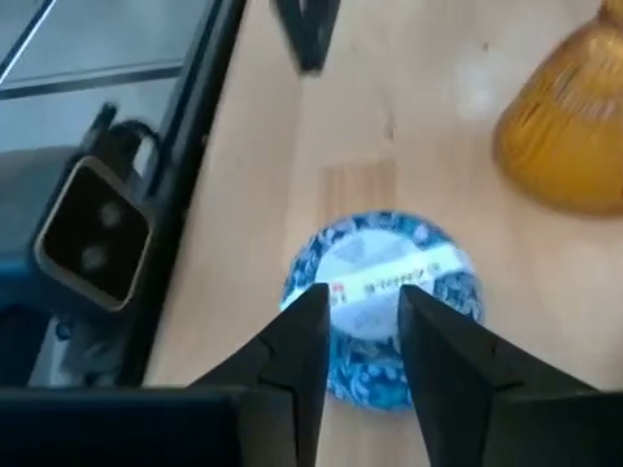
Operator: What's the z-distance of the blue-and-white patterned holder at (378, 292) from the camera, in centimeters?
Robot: 11.2 cm
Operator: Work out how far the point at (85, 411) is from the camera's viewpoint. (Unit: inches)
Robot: 1.4 in
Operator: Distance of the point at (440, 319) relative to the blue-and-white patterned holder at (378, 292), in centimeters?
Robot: 3.1 cm
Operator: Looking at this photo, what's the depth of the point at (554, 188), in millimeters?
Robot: 151 mm
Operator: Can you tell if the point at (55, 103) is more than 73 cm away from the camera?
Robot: Yes
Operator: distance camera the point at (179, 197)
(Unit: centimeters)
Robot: 20.2 cm
